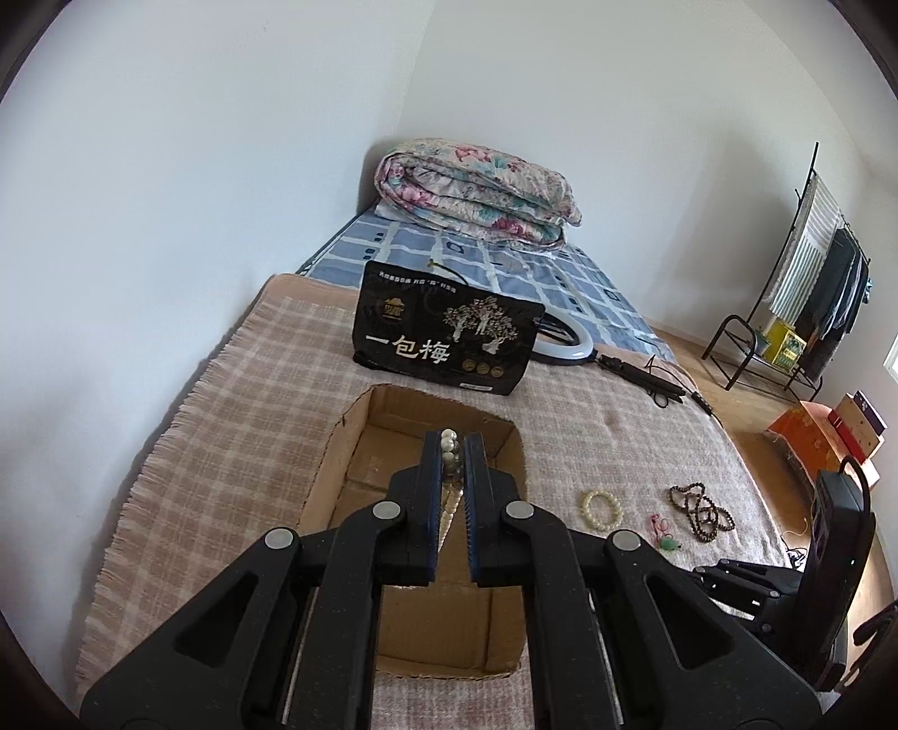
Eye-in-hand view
Input: To land on the black snack bag at (425,325), should the cardboard box at (453,629) move up or down on screen?
Output: up
Input: Would getting the cardboard box at (453,629) to the black snack bag at (425,325) involve moving it closer to the camera or farther from the camera?
Output: farther
